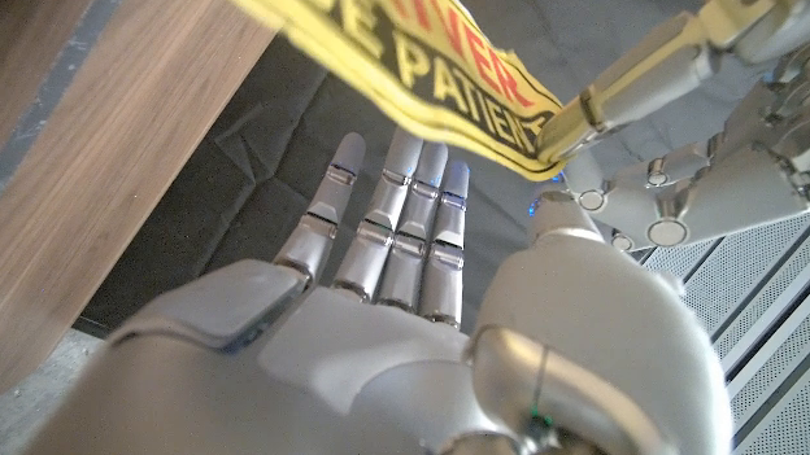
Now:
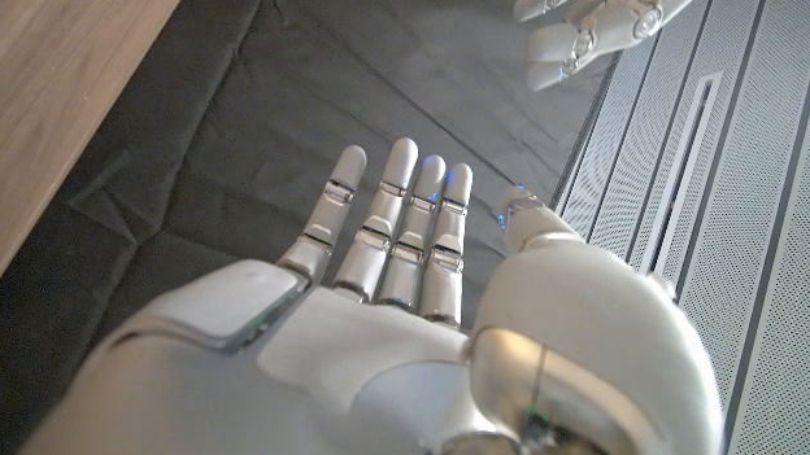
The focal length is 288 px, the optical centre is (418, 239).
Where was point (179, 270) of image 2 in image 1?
[281, 213]
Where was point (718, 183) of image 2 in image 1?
out of view
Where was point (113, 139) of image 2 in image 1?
[252, 92]
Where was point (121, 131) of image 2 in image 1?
[258, 86]
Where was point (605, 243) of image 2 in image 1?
[708, 288]
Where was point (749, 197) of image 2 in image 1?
out of view
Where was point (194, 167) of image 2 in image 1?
[307, 127]
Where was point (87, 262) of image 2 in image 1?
[220, 190]
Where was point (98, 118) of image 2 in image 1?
[244, 74]
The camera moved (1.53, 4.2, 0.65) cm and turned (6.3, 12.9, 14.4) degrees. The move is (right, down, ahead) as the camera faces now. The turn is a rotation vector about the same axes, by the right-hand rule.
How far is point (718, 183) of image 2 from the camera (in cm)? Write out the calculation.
Same point in image 1: out of view, so can't triangulate
Estimated depth ≈ 105.5 cm
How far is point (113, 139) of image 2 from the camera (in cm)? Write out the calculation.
Same point in image 1: (252, 92)
Lens distortion: small, but non-square pixels can throw off triangulation
Estimated depth ≈ 38.9 cm
